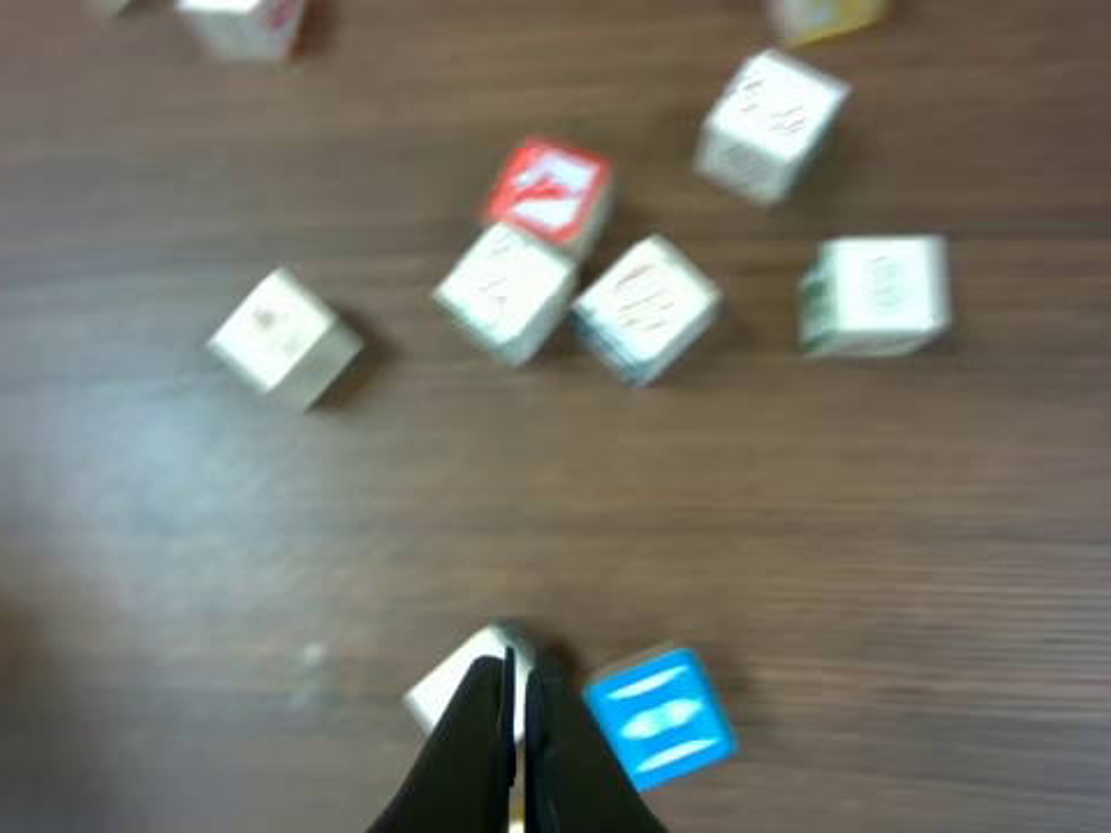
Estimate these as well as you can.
In a y-up frame laid over the photo, is the y component of the offset vector from the blue-T cube at x=660, y=718 toward the pale cube at x=285, y=343 negative or positive?
Options: negative | positive

positive

If someone viewed this photo upside down, would the pale cube at x=285, y=343 look lower than the blue-T cube at x=660, y=718 to them?
Options: no | yes

yes

